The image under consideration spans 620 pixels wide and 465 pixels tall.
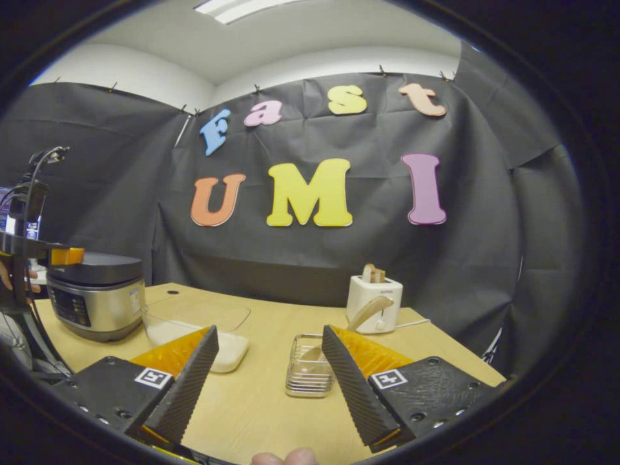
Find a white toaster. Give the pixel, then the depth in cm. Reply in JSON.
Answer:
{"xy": [360, 298], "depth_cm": 55.2}

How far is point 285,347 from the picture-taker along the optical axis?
0.415 meters

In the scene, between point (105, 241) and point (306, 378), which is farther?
point (105, 241)

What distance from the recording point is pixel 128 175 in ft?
2.795

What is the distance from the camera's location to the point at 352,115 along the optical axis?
0.851 meters

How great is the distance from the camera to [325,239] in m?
0.795

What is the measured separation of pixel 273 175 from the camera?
910 mm

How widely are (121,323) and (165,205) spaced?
1004mm

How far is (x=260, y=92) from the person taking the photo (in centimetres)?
109.3

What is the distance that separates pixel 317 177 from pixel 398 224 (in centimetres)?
37.7

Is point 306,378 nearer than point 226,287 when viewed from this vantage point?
Yes

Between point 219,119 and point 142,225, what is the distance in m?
0.925

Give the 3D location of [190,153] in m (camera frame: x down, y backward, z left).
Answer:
(-0.607, -1.127, 0.728)

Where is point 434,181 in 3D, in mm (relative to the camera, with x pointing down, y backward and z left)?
(-230, -695, -486)

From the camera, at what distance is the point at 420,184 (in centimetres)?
71.1

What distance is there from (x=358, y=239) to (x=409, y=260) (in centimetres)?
21.3

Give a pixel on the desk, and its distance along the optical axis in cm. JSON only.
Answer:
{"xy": [258, 400], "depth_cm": 20.8}

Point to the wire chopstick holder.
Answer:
[310, 374]

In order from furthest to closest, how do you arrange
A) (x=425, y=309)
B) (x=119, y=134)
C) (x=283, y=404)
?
(x=119, y=134), (x=425, y=309), (x=283, y=404)

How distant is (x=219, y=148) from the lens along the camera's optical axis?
3.524 feet
